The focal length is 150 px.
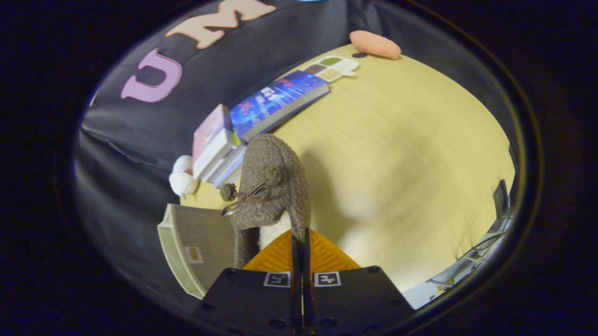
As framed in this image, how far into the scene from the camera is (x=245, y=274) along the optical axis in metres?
0.062

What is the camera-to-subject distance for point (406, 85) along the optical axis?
234mm

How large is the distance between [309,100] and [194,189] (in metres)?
0.513

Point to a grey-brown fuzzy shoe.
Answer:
[273,182]

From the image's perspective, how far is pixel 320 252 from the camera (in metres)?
0.099

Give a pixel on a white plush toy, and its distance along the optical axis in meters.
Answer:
[182, 178], 0.413 meters

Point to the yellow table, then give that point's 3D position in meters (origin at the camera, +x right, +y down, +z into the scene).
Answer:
(397, 153), at (0.154, -0.037, 0.215)

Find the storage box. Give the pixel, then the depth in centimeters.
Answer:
(196, 246), 20.3 centimeters

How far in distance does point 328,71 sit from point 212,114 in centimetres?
39.6

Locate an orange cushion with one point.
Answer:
(375, 44)

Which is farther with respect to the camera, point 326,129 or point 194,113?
point 194,113

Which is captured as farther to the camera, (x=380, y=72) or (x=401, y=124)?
(x=380, y=72)

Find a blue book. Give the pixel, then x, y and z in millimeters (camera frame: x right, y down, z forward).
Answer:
[276,100], at (-67, -208, 330)

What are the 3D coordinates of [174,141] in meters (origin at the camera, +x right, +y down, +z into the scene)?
(-0.667, -0.196, 0.562)

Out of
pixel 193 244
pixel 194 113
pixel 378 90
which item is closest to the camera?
pixel 193 244

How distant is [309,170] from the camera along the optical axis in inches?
10.98

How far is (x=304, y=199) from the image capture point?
0.469 feet

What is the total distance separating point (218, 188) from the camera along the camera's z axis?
14.78 inches

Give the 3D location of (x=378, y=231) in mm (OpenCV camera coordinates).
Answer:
(113, 97, 193)

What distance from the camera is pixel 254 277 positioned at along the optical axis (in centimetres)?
6.0

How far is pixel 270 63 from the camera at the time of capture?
1.655 feet

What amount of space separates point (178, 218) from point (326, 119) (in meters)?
0.379

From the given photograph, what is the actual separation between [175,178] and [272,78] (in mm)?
654
